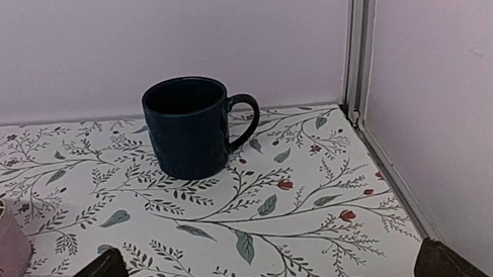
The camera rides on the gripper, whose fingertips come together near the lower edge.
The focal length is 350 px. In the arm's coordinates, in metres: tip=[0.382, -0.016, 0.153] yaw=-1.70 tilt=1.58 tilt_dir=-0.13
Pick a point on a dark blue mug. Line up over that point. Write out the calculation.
Dark blue mug: at (186, 126)
Going straight down, the gripper lands: below the image
Error right in the image ≈ -0.079 m
Error up in the image ≈ 0.214 m
Image right, in the arm's axes = (cos(yaw), sin(yaw)) = (cos(-1.70), sin(-1.70)) = (-0.129, -0.992)
Image up, in the arm's axes = (-sin(yaw), cos(yaw)) = (0.992, -0.129)
Move = error right × image right + error up × image up = -0.079 × (-0.129, -0.992) + 0.214 × (0.992, -0.129) = (0.222, 0.051) m
Target = tip + move = (0.382, -0.016) + (0.222, 0.051) = (0.604, 0.035) m
Length of the move = √(0.222² + 0.051²) = 0.228 m
Already lined up (within 0.02 m)? 0.228 ≥ 0.02, so no
